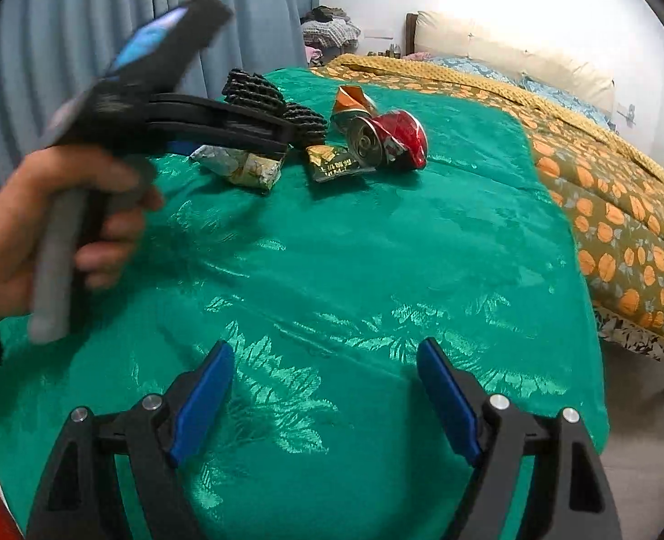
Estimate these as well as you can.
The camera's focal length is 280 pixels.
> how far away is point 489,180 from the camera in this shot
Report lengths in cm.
25.4 cm
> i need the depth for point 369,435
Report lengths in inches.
3.8 in
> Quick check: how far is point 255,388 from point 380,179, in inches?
8.2 in
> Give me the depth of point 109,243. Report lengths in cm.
11.8 cm
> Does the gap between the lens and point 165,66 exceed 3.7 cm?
yes
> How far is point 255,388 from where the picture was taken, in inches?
4.4 in
